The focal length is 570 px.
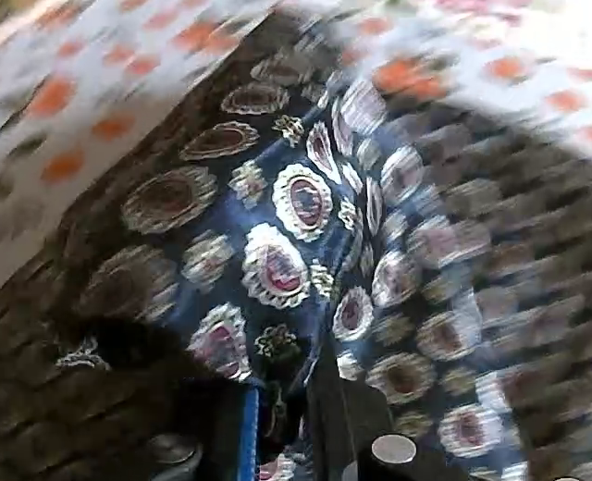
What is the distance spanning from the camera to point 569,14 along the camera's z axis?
99.7 centimetres

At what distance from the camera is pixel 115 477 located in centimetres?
7.6

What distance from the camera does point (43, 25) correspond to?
396mm

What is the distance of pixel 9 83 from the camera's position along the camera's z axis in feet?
1.113

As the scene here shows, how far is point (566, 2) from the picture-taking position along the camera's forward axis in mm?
1031

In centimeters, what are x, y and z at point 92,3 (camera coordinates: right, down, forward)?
(-15.9, -18.5, 41.4)

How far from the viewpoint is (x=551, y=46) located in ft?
3.004

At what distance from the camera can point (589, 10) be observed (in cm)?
100.7

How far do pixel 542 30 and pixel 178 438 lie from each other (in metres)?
1.066

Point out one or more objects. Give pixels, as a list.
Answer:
- navy garment [283, 230]

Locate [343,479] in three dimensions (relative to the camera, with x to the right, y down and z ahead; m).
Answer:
(0.007, 0.035, 0.080)

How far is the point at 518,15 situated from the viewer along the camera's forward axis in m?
0.988
